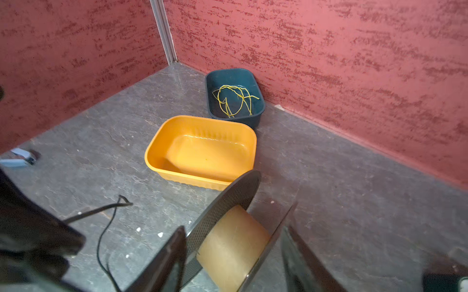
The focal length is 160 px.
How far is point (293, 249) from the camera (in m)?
0.071
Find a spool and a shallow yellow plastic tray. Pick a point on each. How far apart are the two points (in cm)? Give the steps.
Spool: pixel (231, 248), depth: about 17.3 cm
Shallow yellow plastic tray: pixel (200, 151), depth: about 44.9 cm
Offset in the image plane: about 11.6 cm
Depth offset = 44.9 - 17.3 = 27.6 cm
Total distance = sqrt(offset in the image plane^2 + depth offset^2) = sqrt(11.6^2 + 27.6^2) = 29.9 cm
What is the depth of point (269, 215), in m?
0.350
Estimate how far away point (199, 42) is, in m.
0.647
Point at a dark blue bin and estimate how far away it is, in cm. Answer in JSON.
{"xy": [239, 77], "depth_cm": 59.7}
